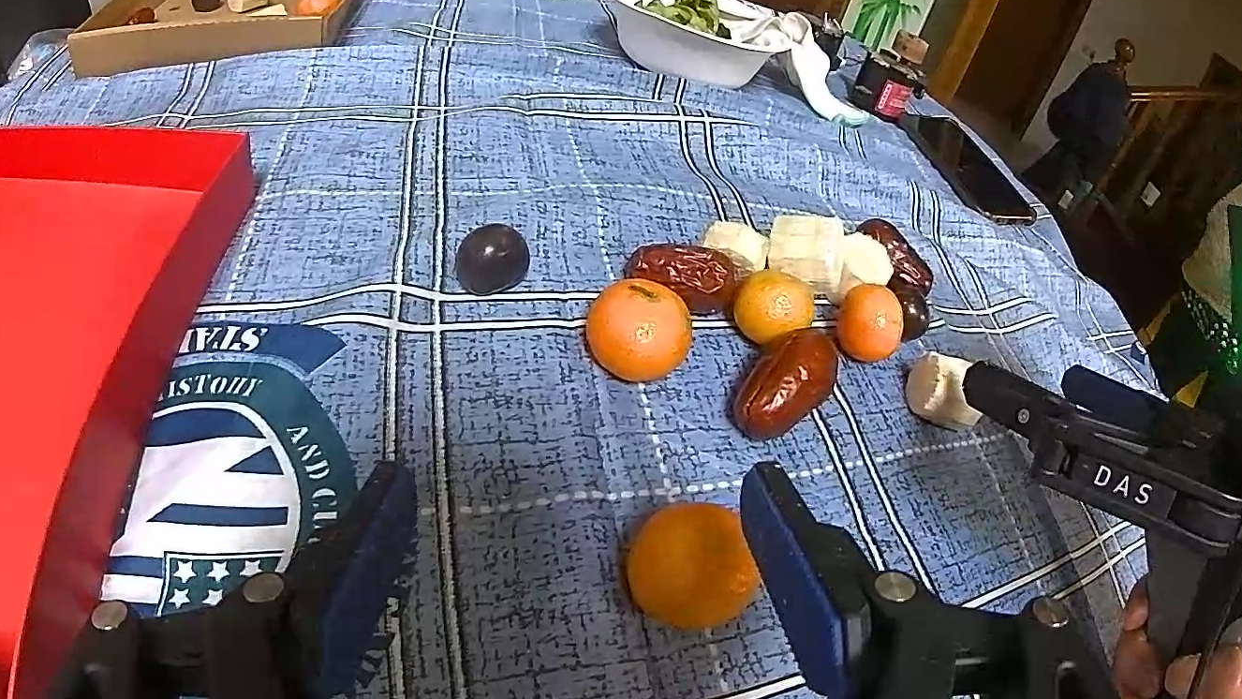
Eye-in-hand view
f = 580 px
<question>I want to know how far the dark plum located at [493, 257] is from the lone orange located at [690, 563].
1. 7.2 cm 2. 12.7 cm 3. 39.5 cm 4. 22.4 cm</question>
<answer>2.</answer>
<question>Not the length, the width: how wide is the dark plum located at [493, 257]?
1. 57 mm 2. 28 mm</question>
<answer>2.</answer>
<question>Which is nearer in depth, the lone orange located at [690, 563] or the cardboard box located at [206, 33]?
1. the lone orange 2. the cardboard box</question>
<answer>1.</answer>
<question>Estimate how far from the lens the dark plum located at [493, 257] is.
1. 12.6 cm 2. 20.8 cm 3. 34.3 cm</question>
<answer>2.</answer>
